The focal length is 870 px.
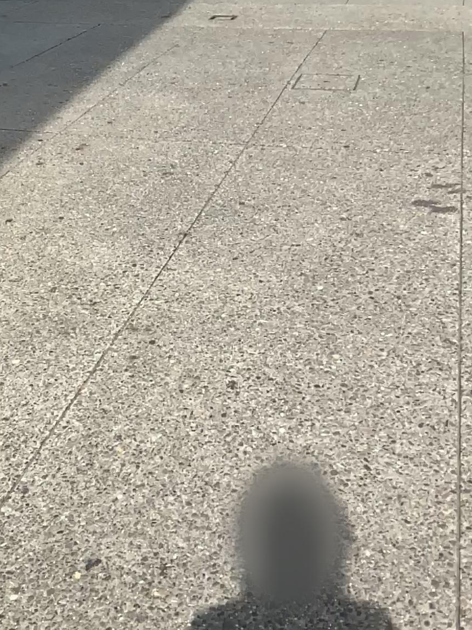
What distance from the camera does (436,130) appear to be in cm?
471

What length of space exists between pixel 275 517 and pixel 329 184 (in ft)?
7.41

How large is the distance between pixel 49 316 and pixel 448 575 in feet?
5.47

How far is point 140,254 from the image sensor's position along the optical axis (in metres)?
3.51

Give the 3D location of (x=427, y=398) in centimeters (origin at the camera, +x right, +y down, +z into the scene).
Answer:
(56, 24, 262)

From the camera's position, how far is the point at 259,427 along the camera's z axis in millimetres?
2515

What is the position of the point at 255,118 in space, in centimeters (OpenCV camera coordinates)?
(11, -111, 494)

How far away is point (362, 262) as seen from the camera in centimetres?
341

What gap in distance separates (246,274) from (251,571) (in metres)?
1.51

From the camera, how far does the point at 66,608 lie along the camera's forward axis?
76.0 inches

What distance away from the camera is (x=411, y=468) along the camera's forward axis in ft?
7.69

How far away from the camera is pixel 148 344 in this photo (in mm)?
2907

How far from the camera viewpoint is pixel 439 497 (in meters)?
2.24

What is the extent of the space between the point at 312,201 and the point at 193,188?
1.88ft

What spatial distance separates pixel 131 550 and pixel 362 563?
54cm

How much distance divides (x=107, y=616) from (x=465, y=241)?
2252 millimetres

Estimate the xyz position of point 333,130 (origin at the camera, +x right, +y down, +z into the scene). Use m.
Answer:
(0.53, -1.00, 4.74)

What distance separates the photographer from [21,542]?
2106 mm
